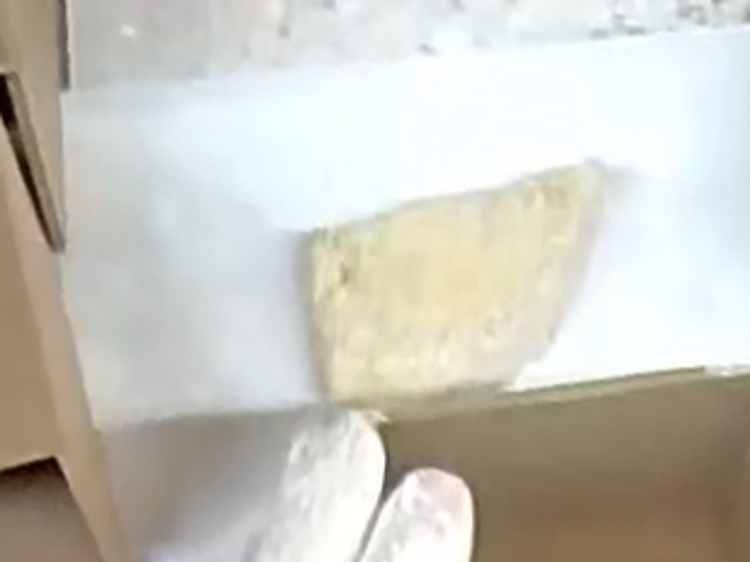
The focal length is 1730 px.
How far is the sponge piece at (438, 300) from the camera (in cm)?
52.5
